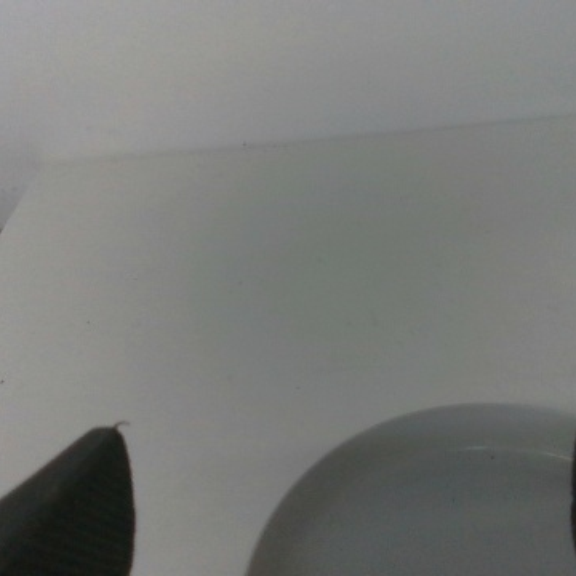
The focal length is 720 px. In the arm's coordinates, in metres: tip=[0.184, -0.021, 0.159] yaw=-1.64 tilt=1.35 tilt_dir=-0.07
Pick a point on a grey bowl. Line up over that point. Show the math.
Grey bowl: at (434, 496)
Spot straight below the gripper: below the image
Error right in the image ≈ 0.031 m
Error up in the image ≈ 0.113 m
Image right, in the arm's axes = (cos(yaw), sin(yaw)) = (cos(-1.64), sin(-1.64)) = (-0.069, -0.998)
Image up, in the arm's axes = (-sin(yaw), cos(yaw)) = (0.998, -0.069)
Move = error right × image right + error up × image up = 0.031 × (-0.069, -0.998) + 0.113 × (0.998, -0.069) = (0.111, -0.039) m
Goal = tip + move = (0.184, -0.021) + (0.111, -0.039) = (0.295, -0.060) m
Length of the move = √(0.111² + (-0.039)²) = 0.118 m
Lined up before moving (within 0.02 m)? 0.118 ≥ 0.02, so no
